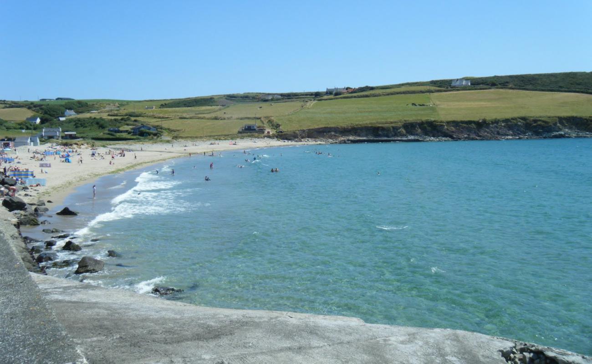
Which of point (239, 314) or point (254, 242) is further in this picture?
point (254, 242)

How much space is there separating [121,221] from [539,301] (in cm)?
2370

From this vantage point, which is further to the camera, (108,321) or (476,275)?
(476,275)

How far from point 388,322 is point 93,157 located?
61.1 meters

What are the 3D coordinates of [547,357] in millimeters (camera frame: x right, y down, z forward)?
(5774, 4046, 10742)

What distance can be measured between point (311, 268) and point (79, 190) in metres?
28.7

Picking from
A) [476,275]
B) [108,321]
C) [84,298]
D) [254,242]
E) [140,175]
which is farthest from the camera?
[140,175]

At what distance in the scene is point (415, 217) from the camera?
3075cm

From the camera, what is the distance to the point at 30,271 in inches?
721

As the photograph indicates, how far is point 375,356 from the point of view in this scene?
35.1 feet

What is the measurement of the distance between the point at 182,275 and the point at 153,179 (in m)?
32.7

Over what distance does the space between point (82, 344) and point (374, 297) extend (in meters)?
10.3

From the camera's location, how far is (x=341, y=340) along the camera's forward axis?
11555 millimetres

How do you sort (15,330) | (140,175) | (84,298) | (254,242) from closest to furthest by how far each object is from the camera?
(15,330) → (84,298) → (254,242) → (140,175)

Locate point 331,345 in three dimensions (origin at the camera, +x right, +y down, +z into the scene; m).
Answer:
(0.85, 3.92, 11.21)

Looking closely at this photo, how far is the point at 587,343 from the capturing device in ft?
45.2

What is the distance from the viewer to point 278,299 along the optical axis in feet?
56.3

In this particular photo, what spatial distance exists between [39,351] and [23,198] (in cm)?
3078

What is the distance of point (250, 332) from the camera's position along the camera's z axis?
11.8m

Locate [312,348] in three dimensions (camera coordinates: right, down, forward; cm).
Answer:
(39, 390, 1093)

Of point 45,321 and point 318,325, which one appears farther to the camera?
point 318,325

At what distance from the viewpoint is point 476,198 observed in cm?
3806

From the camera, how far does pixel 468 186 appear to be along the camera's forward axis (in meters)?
45.0
